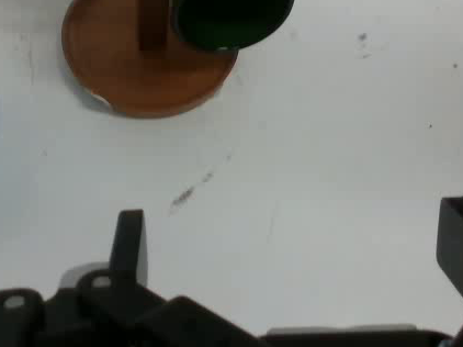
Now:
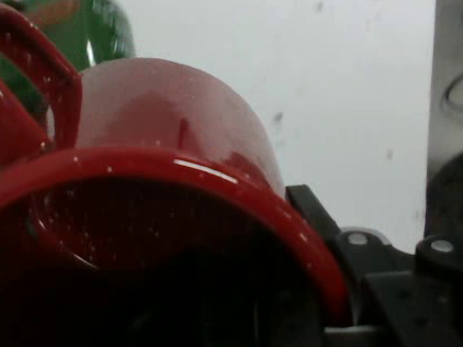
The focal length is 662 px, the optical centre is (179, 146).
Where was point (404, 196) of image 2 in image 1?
out of view
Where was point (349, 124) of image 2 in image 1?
[420, 42]
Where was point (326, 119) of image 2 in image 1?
[402, 38]
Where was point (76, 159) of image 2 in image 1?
out of view
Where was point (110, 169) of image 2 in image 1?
out of view
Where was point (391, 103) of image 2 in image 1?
[452, 27]
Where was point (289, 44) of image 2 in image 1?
out of view
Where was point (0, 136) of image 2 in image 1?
moved
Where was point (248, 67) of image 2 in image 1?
out of view
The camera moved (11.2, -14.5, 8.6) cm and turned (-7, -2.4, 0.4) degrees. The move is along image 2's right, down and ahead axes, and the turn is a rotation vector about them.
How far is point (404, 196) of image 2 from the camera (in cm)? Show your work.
Match in image 1: out of view, so can't triangulate
Depth ≈ 45.1 cm
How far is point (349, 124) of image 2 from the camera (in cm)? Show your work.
Match in image 1: (420, 42)
Lens distortion: small
Corrected for the turn = (420, 42) rotated by (7, 2.4, -0.4) degrees = (458, -47)
Parallax in y = -47 − 124 = -171 px
Pixels from centre = -47 − 146 = -193 px
Depth = (focal length × move down − pixels from centre × move ahead) ÷ parallax = (662 × (-14.5) − (-193) × 8.6) ÷ (-171) = (-9599 − (-1659.8)) ÷ (-171) = -7939.2 ÷ (-171) = 46.4 cm
